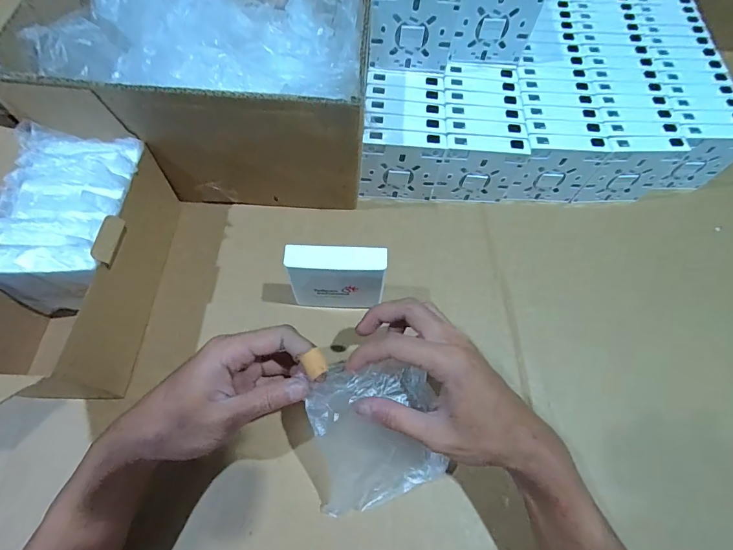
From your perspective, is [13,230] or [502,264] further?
[502,264]

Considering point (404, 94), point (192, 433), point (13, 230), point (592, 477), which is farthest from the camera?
point (404, 94)

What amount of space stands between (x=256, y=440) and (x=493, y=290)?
0.909 ft

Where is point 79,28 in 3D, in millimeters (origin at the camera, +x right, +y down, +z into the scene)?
(-266, -229, 353)

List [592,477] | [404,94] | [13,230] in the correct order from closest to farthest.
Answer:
1. [13,230]
2. [592,477]
3. [404,94]

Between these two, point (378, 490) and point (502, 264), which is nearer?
point (378, 490)

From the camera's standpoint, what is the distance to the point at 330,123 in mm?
324

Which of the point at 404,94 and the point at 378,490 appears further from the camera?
the point at 404,94

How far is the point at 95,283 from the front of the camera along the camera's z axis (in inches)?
11.63

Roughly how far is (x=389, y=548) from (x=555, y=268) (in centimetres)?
32.2

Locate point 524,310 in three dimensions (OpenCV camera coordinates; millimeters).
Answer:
(167, 38, 401)

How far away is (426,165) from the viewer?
0.40 m

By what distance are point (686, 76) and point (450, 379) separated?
1.582 feet

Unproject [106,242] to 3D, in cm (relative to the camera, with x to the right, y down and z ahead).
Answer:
(-20.5, -2.6, 30.0)

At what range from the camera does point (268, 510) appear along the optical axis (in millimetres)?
309

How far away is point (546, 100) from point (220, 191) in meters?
0.38

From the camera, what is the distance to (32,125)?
0.33 m

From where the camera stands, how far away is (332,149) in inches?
14.09

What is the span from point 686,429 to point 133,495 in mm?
459

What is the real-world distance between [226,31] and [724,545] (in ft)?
2.34

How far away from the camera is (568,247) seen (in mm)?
439

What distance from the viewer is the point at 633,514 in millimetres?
337

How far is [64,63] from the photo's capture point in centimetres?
34.9
